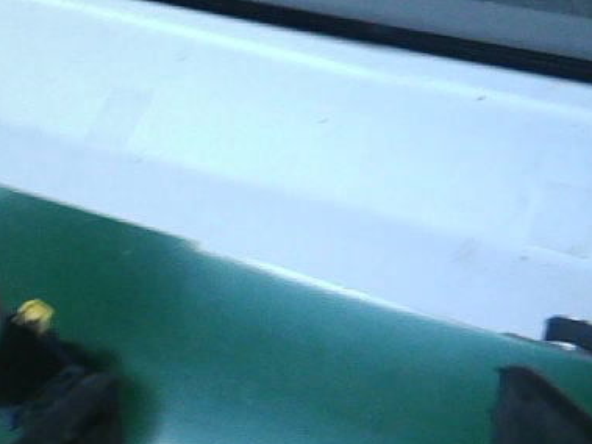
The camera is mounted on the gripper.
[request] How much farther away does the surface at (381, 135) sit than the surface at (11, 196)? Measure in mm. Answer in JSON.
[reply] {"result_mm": 61}
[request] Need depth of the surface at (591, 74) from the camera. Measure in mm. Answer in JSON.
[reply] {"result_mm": 425}
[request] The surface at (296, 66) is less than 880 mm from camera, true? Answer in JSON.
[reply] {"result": true}
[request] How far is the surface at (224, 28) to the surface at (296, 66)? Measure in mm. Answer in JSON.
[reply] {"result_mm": 64}
